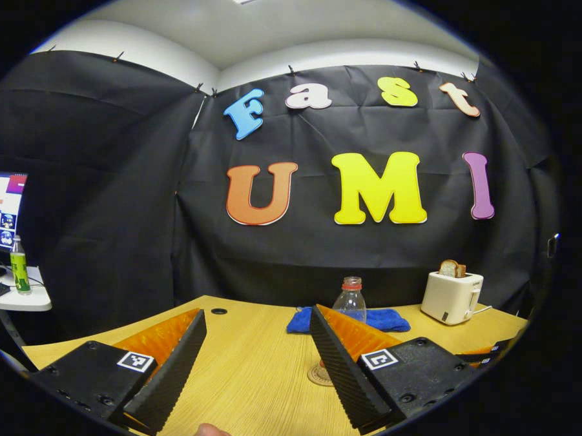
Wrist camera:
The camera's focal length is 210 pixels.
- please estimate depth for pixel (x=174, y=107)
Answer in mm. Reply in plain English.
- I'd estimate 851 mm.
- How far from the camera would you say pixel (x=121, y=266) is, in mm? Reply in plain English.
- 532 mm, roughly.
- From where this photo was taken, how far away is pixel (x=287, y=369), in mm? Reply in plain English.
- Roughly 265 mm.
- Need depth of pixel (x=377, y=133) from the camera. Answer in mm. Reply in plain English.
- 706 mm from the camera.
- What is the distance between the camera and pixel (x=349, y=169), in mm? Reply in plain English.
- It's roughly 695 mm from the lens.
